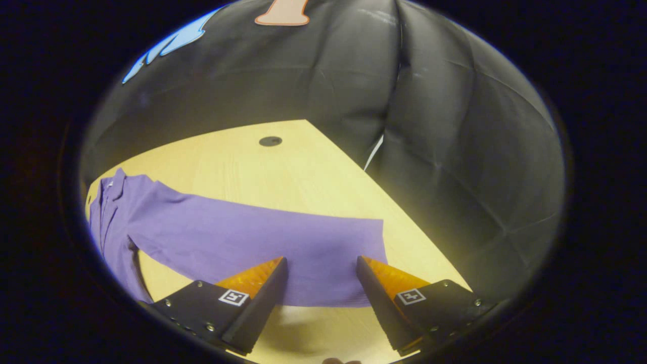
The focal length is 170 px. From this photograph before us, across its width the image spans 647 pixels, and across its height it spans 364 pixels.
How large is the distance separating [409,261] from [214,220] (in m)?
0.224

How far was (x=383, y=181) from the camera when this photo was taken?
0.552 metres

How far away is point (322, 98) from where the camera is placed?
16.10 inches

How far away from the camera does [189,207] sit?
0.552 feet

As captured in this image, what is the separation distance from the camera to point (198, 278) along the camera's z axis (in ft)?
0.356

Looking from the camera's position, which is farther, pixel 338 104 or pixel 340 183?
pixel 338 104

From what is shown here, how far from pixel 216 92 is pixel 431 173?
647 millimetres

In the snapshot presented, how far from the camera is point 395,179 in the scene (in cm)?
51.5

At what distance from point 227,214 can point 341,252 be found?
5.27 inches

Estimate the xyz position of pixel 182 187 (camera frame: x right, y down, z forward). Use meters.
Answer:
(-0.212, -0.018, 0.194)

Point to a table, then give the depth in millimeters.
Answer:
(283,171), 244 millimeters

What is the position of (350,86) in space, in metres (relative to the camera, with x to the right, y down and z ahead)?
(0.094, -0.372, 0.385)

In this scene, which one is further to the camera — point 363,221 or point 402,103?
point 402,103

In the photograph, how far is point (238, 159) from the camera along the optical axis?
260mm

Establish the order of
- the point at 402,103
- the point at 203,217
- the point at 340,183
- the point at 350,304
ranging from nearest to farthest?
1. the point at 350,304
2. the point at 203,217
3. the point at 340,183
4. the point at 402,103

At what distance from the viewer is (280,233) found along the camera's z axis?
0.162 m

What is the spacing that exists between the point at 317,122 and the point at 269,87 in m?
0.190

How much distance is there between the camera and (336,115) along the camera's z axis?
45.2 cm
